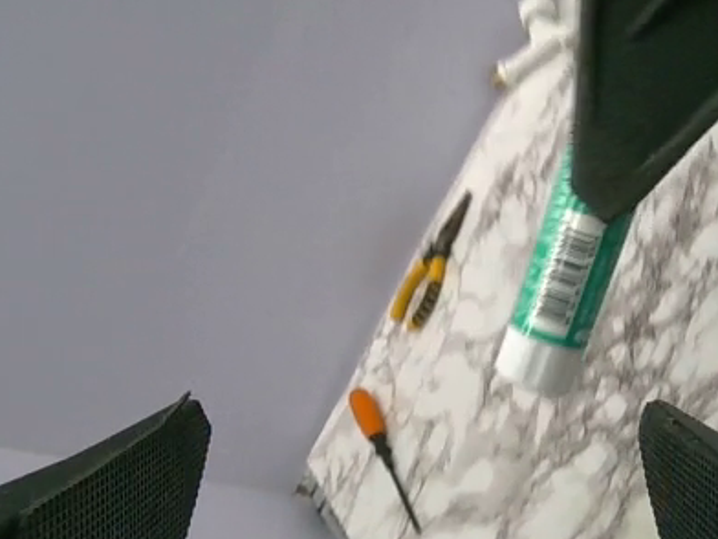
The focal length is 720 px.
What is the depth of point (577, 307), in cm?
16.1
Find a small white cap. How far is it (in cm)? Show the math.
Location: (544, 367)
Opposite edges: (498, 351), (576, 377)
Size in pixels = √((576 − 498)² + (377 − 351)²) = 82 px
True size ≈ 1.9 cm
Distance from the camera = focal length × true size ÷ size in pixels = 720 × 1.9 ÷ 82 = 16.7 cm
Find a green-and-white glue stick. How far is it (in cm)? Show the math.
Location: (577, 248)
Opposite edges: (530, 261), (606, 286)
Size in pixels = √((606 − 530)² + (286 − 261)²) = 80 px
True size ≈ 1.8 cm
Distance from the camera = focal length × true size ÷ size in pixels = 720 × 1.8 ÷ 80 = 16.2 cm
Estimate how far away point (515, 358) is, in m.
0.167
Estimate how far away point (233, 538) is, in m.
0.756
